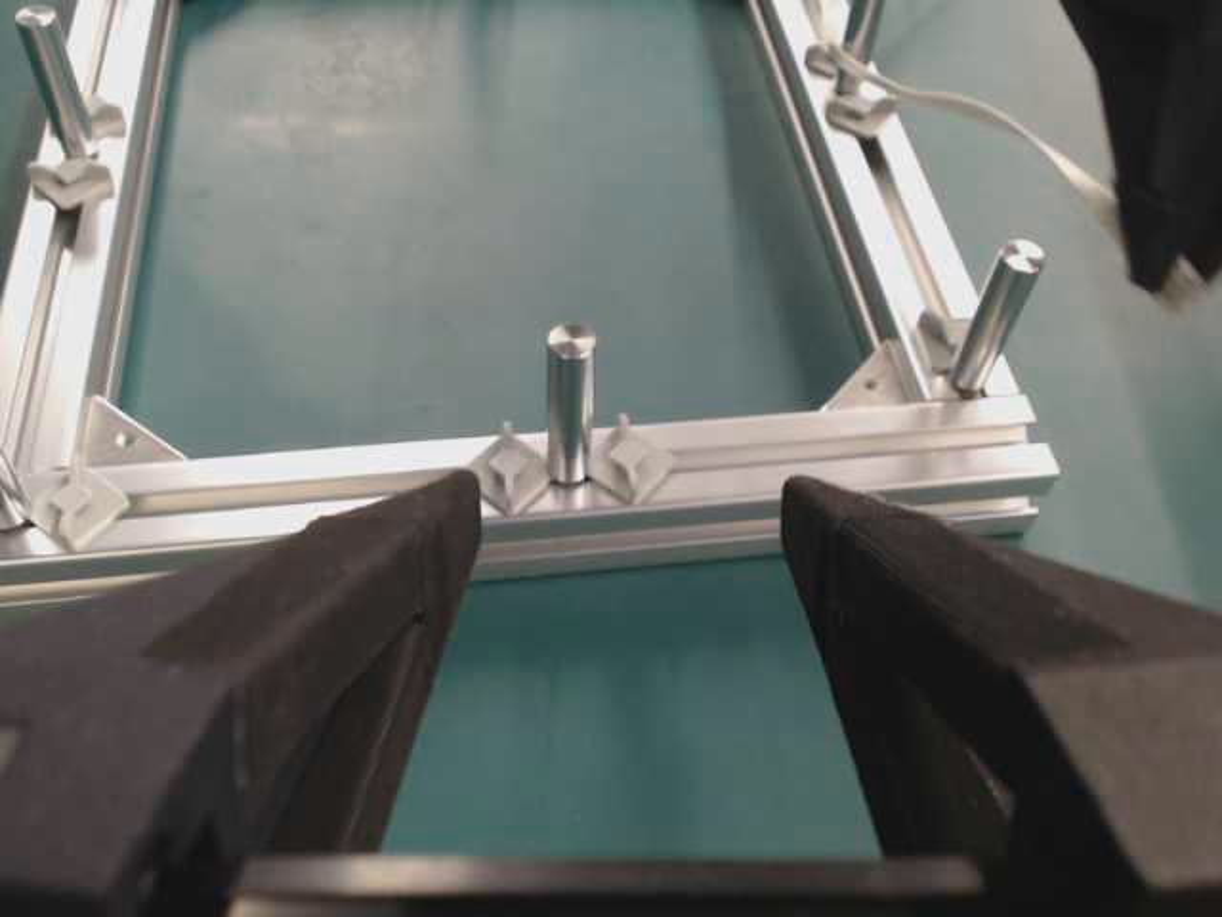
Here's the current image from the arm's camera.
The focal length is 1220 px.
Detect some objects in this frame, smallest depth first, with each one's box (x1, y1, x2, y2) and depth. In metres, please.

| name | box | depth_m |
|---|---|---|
| silver metal peg | [546, 325, 596, 485] | 0.295 |
| white plastic clip | [32, 462, 130, 550] | 0.319 |
| silver metal peg | [951, 239, 1046, 397] | 0.320 |
| white plastic clip | [470, 422, 550, 516] | 0.330 |
| white plastic clip | [590, 415, 676, 504] | 0.334 |
| silver aluminum frame | [0, 0, 1060, 604] | 0.352 |
| silver metal peg | [15, 6, 94, 159] | 0.401 |

